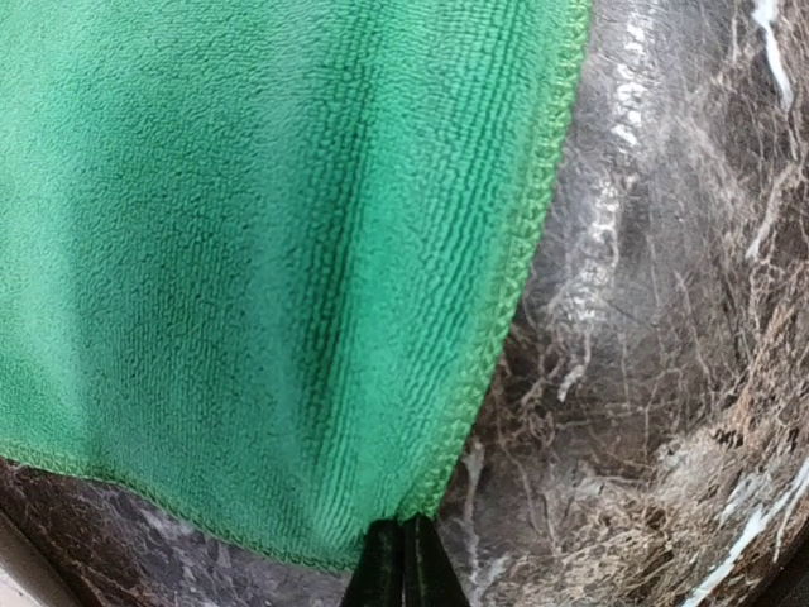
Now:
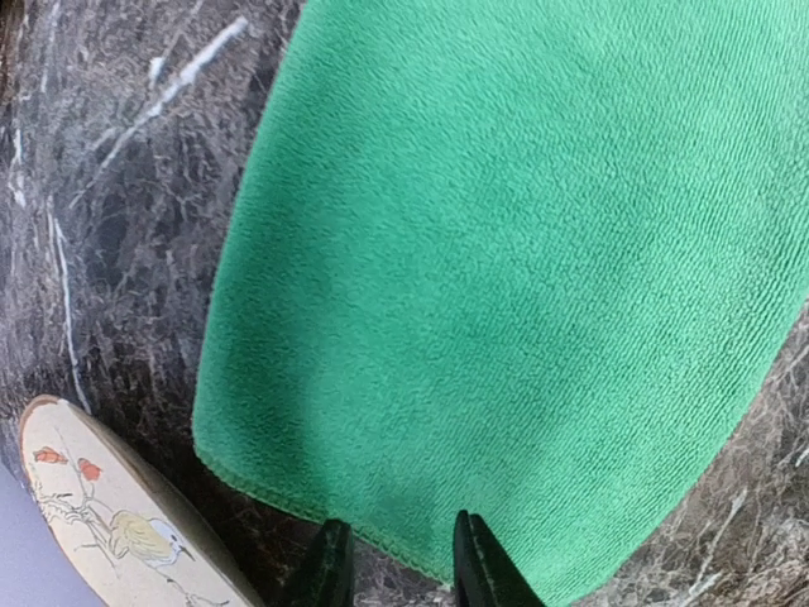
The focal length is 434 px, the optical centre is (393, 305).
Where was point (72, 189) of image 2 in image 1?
out of view
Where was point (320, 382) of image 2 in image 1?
out of view
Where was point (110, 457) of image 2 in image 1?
out of view
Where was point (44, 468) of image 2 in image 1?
out of view
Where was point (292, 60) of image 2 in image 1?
out of view
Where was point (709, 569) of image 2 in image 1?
[485, 553]
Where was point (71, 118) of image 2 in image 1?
out of view
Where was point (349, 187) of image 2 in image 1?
out of view
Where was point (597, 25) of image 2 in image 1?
out of view
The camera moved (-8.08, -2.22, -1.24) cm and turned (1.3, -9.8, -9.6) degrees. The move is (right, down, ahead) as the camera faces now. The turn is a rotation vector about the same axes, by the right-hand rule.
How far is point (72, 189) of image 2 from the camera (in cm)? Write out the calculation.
Match in image 1: out of view, so can't triangulate
Depth by eye ~ 15.0 cm
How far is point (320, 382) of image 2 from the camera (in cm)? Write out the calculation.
Match in image 1: out of view, so can't triangulate
Depth by eye ~ 11.1 cm
